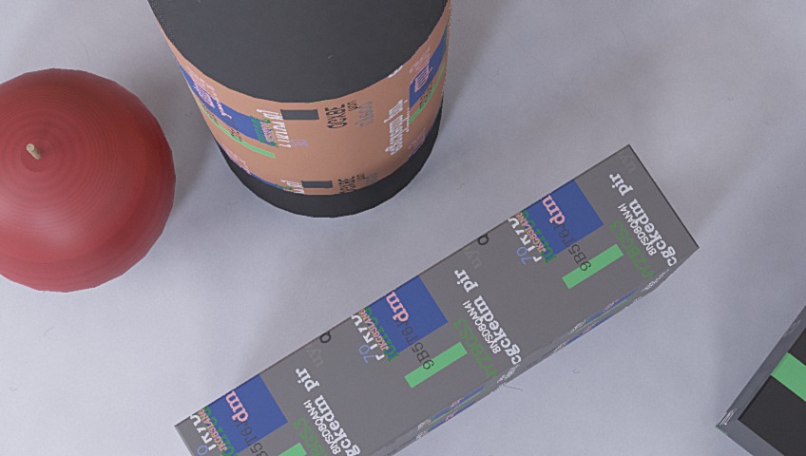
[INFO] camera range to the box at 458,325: 47 centimeters
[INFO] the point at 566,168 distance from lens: 56 centimeters
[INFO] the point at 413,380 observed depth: 46 centimeters
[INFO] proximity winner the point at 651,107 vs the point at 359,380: The point at 359,380
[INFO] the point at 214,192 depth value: 56 centimeters
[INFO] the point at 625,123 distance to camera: 57 centimeters
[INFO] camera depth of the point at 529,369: 55 centimeters
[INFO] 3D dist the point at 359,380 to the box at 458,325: 4 centimeters
